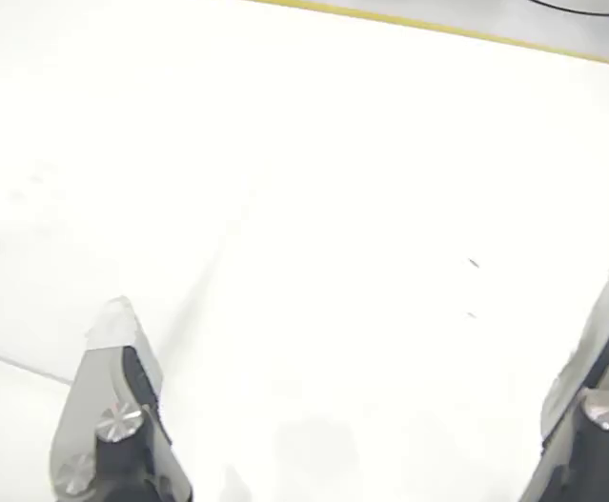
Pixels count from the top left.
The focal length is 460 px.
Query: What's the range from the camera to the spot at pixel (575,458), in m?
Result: 0.068
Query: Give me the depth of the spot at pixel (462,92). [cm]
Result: 38.7
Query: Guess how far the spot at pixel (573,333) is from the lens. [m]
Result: 0.241
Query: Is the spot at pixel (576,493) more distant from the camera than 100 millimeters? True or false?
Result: False.
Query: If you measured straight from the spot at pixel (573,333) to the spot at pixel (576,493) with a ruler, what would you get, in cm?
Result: 20.9
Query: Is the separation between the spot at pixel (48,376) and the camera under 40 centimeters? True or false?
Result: True.
